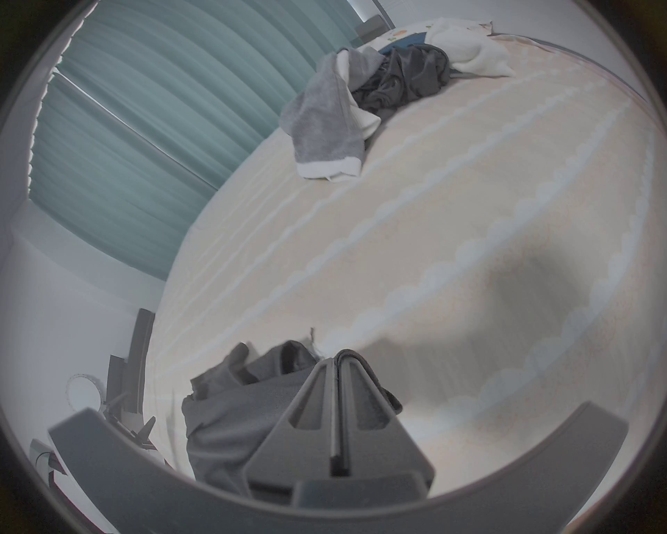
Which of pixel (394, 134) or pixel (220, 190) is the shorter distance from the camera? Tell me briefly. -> pixel (394, 134)
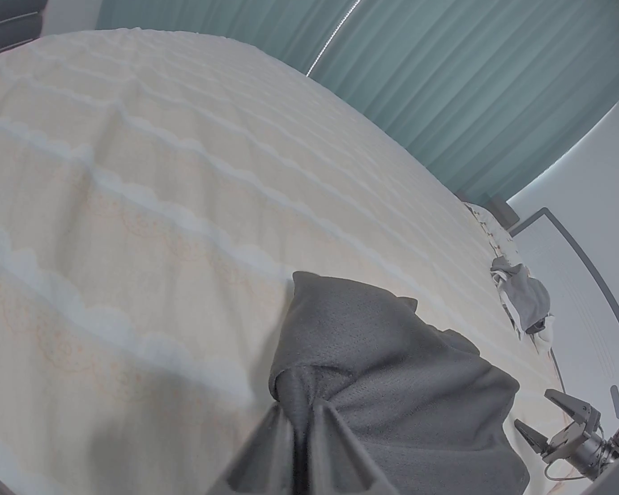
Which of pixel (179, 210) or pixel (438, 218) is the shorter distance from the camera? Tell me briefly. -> pixel (179, 210)
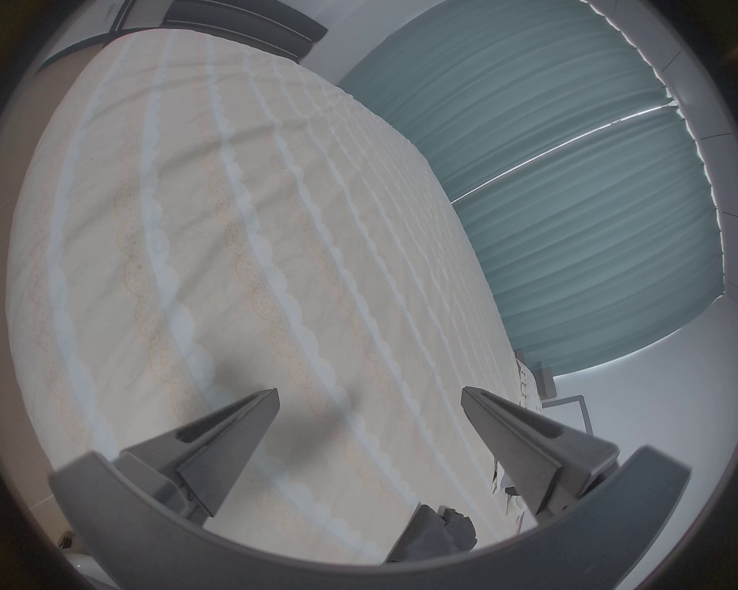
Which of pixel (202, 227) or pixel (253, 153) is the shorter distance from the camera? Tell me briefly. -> pixel (202, 227)
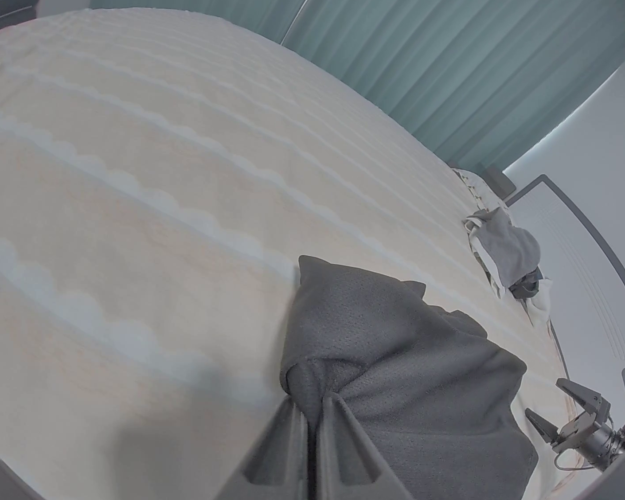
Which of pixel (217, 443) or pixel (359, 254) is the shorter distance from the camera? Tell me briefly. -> pixel (217, 443)
